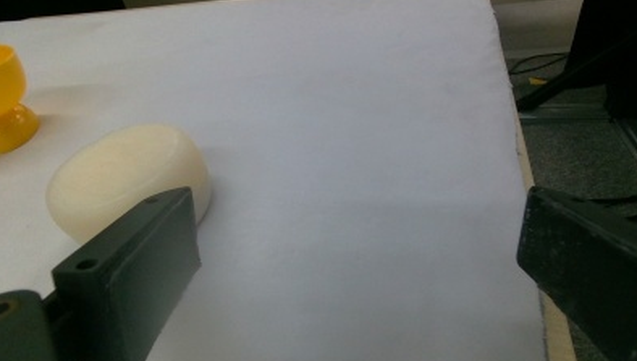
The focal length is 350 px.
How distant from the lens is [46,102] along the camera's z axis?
0.308m

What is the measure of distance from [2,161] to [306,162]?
22.3cm

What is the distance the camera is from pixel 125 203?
14.2 cm

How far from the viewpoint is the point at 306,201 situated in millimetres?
172

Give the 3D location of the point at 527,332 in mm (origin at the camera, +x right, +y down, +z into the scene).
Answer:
(69, 50, 115)

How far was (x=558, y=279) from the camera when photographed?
7.7 centimetres

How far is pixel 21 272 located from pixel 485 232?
21.5cm

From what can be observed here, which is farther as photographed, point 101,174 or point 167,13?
point 167,13

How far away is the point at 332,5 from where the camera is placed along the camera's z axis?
0.362 meters

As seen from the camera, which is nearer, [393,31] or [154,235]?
[154,235]

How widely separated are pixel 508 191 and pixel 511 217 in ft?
0.048

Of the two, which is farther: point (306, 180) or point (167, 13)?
point (167, 13)

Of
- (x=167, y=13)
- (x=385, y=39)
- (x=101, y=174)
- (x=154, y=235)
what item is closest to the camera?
(x=154, y=235)

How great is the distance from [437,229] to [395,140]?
62 millimetres

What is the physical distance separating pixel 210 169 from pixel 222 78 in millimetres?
112

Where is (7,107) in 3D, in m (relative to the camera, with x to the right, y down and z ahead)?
(-0.221, -0.052, 0.251)

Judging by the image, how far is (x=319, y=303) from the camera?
134mm

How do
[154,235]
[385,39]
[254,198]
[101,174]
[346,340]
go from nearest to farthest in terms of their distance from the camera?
[154,235] < [346,340] < [101,174] < [254,198] < [385,39]

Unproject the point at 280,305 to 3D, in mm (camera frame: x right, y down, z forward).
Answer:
(-15, 48, 136)

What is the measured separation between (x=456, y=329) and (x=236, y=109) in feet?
0.627

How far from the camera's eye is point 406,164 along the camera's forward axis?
0.178 m

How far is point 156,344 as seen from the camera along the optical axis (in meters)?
0.133

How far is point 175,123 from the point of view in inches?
9.63
